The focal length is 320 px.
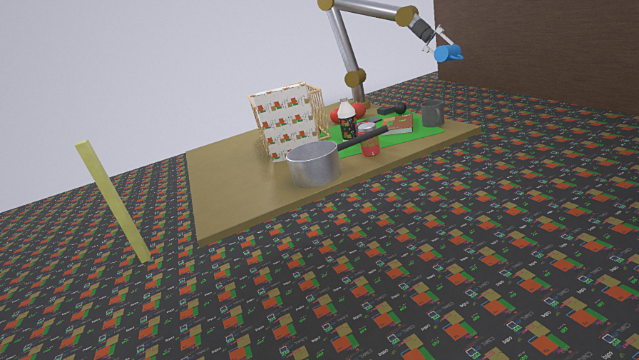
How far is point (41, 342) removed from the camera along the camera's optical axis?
1974mm

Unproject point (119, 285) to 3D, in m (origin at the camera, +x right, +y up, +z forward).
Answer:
(-1.445, -0.760, 2.335)

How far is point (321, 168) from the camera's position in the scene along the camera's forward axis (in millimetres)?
985

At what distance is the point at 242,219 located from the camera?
36.65 inches

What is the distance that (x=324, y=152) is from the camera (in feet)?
3.693

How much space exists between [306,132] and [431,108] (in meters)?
0.481

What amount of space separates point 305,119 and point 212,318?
1309 mm

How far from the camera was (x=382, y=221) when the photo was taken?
2317 mm

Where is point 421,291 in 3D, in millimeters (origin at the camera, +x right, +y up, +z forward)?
(531, -579, 1677)

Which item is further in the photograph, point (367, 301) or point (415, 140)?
point (367, 301)

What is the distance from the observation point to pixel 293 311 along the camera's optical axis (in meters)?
1.748

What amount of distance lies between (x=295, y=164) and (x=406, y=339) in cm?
100.7

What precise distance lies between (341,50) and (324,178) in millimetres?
919

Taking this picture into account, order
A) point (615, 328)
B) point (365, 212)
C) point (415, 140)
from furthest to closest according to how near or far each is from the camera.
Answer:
point (365, 212), point (615, 328), point (415, 140)

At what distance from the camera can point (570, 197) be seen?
209.4 centimetres

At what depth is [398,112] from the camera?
147.8 cm

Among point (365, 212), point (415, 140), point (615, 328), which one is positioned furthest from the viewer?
point (365, 212)

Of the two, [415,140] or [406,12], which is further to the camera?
[406,12]

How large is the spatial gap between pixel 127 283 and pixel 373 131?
7.327 ft

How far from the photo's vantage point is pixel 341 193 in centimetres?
283.3

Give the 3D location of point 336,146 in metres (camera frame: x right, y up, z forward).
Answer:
(0.055, 0.105, 1.025)

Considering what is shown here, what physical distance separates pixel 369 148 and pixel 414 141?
0.185 metres

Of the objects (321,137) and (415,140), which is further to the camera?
(321,137)
